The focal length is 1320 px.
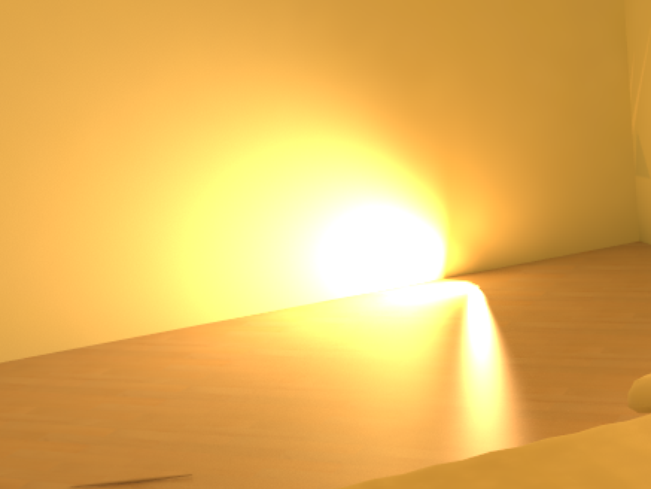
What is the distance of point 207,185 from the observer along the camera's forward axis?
4847 mm

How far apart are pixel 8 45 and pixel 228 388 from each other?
144 centimetres

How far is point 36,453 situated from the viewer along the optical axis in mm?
3714

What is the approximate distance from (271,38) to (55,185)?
0.94 meters

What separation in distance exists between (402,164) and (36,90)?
1.40 meters

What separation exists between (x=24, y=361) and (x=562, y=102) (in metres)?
2.30

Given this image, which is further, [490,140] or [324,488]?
[490,140]

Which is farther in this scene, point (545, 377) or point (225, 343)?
point (225, 343)

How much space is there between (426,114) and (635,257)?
1006 millimetres

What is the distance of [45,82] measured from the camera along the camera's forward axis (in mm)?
4612

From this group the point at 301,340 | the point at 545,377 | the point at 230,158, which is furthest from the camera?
the point at 230,158

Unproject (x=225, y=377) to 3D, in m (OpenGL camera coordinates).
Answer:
(-0.32, -0.43, -4.22)

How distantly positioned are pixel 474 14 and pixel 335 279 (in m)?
1.15

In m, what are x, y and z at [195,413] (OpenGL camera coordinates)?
(-0.38, -0.50, -3.90)

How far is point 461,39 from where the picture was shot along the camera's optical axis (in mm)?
5065

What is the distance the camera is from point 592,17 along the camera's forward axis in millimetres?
5221

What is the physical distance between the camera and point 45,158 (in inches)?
183

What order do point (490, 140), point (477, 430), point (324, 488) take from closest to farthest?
point (324, 488) < point (477, 430) < point (490, 140)

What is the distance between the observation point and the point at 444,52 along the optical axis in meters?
5.05

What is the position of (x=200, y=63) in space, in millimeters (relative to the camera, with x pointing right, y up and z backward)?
(-449, 650, -4771)

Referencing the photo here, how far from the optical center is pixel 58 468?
3574 millimetres

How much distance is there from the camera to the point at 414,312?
4.74m

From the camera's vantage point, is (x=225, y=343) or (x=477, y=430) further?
(x=225, y=343)
